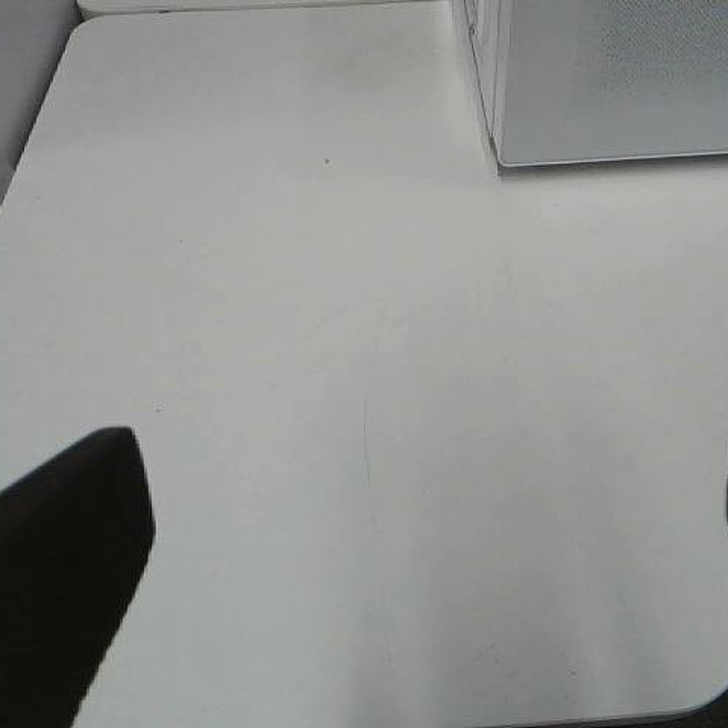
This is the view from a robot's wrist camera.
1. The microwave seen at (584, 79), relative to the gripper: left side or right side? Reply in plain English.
Right!
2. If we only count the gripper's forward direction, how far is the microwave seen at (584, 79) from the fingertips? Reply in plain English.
Around 39.5 cm to go.
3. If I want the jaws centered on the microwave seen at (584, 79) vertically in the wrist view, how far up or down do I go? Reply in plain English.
Estimate: 5.2 cm up.
